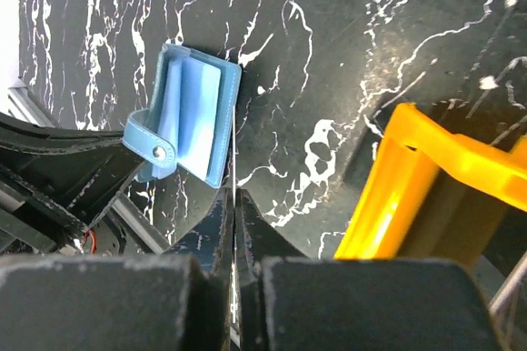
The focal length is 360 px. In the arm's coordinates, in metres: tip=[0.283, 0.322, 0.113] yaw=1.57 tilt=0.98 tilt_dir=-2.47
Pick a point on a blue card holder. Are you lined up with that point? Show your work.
Blue card holder: at (183, 130)
Where the gripper would land if lowered straight down: (346, 163)
Offset right in the picture ≈ -0.127 m
Offset up in the picture ≈ 0.014 m
Picture right, in the arm's axes = (cos(yaw), sin(yaw)) = (cos(1.57), sin(1.57)) = (0.001, 1.000)
Picture up, in the arm's axes = (-sin(yaw), cos(yaw)) = (-1.000, 0.001)
Move = offset right · picture right + offset up · picture up = -0.127 · (0.001, 1.000) + 0.014 · (-1.000, 0.001) = (-0.014, -0.127) m
Target = tip + move = (0.283, 0.322) + (-0.014, -0.127) = (0.269, 0.195) m
Distance to move = √((-0.014)² + (-0.127)²) = 0.128 m
Lined up (within 0.02 m)? 0.128 ≥ 0.02, so no
